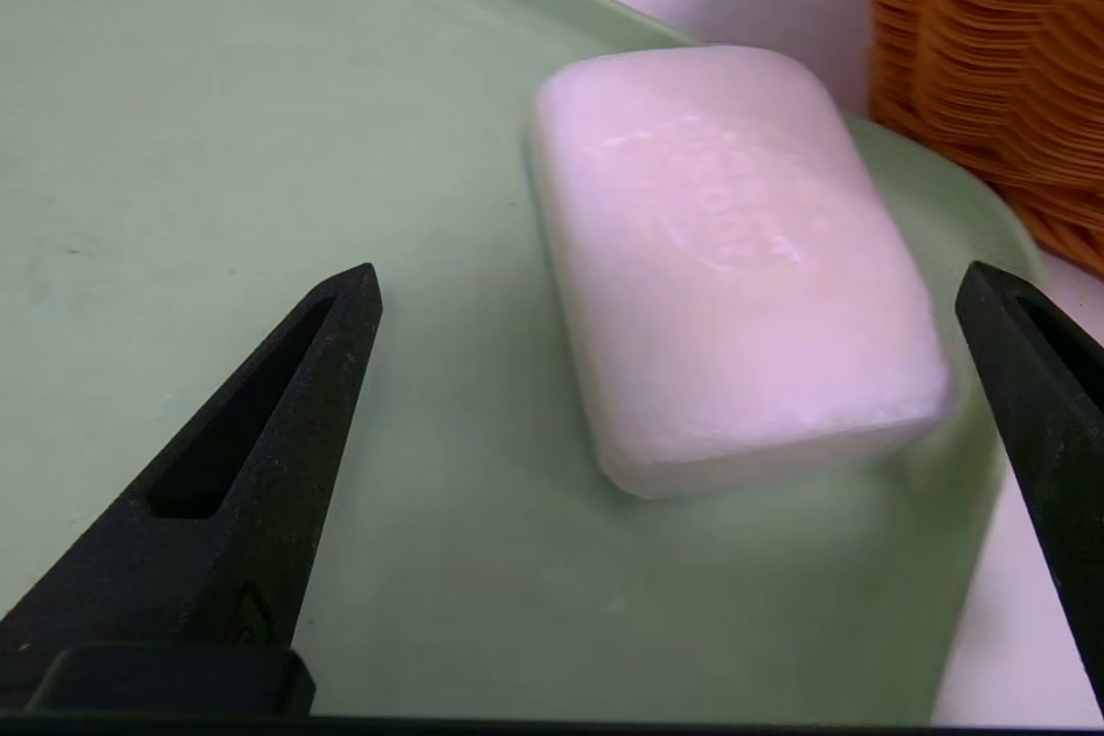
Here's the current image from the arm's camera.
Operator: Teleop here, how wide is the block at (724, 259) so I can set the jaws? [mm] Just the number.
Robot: 60
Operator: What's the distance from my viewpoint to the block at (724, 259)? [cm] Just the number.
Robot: 12.6
